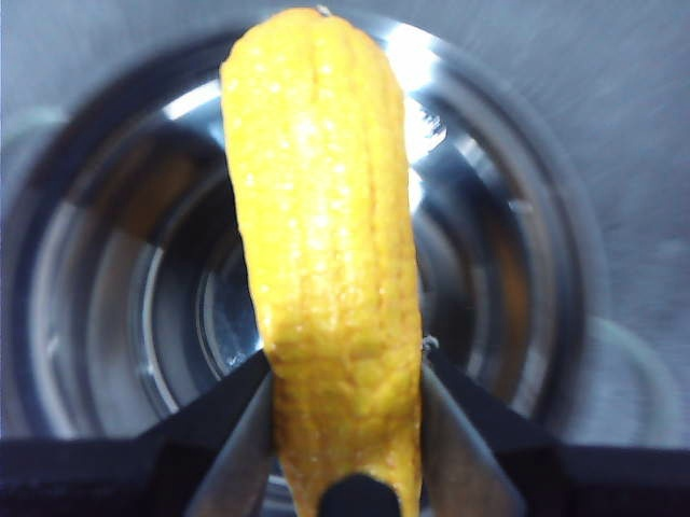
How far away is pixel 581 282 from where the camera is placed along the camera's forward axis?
0.246m

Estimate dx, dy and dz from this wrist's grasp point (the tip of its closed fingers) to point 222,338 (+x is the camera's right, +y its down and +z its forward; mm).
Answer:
(-73, 20, 140)

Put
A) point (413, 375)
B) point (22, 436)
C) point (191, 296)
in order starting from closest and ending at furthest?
point (413, 375), point (22, 436), point (191, 296)

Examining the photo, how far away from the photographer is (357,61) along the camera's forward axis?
0.101 meters

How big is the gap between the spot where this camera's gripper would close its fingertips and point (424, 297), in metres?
0.122

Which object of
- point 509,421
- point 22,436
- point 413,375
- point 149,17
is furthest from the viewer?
point 149,17

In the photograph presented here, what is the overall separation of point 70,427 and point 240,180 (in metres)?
0.160

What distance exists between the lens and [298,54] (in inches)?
3.84

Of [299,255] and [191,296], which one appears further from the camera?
[191,296]

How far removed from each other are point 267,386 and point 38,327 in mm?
149

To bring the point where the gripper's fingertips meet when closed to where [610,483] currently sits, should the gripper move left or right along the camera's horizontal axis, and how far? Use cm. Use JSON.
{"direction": "right", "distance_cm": 2.9}

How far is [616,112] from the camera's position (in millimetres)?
343

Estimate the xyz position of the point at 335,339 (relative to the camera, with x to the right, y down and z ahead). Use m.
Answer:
(-0.004, 0.016, 0.096)

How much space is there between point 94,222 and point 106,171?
0.95 inches

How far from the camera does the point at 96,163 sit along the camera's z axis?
0.224 meters

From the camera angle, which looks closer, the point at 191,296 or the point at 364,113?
the point at 364,113

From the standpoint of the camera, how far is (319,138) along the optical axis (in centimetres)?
9.5

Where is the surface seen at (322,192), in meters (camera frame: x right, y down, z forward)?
(-0.006, -0.013, 0.095)

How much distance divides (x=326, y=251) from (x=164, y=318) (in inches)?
7.52

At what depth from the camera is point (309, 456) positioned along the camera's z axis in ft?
0.263

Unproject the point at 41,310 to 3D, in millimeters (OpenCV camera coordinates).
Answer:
(-128, 22, 201)

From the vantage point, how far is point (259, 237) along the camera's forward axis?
0.099 metres

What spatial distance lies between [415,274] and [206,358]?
0.628ft

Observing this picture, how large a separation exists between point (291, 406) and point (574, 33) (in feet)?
1.218

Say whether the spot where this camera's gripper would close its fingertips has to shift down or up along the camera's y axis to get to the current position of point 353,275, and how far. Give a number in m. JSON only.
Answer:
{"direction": "up", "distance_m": 0.022}

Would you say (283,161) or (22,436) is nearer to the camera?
(283,161)

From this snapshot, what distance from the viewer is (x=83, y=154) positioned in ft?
0.727
